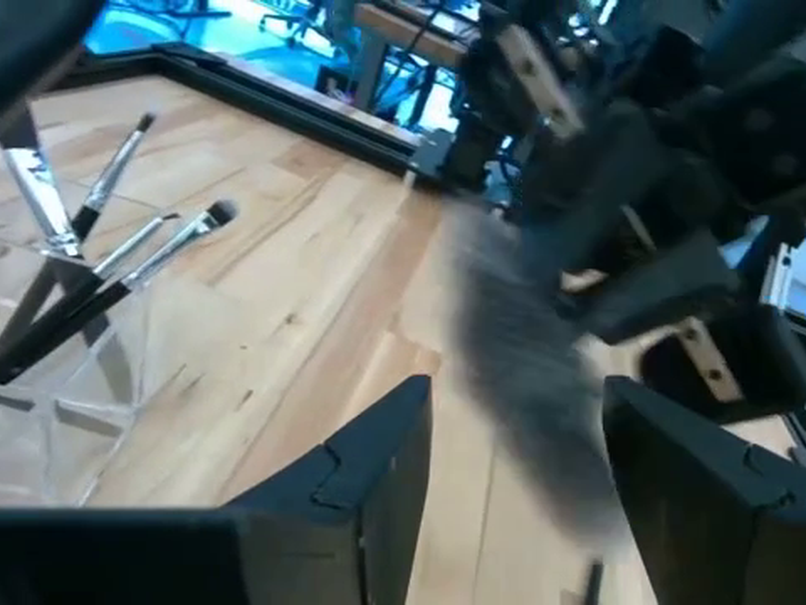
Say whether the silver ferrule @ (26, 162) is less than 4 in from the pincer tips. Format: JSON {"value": false}
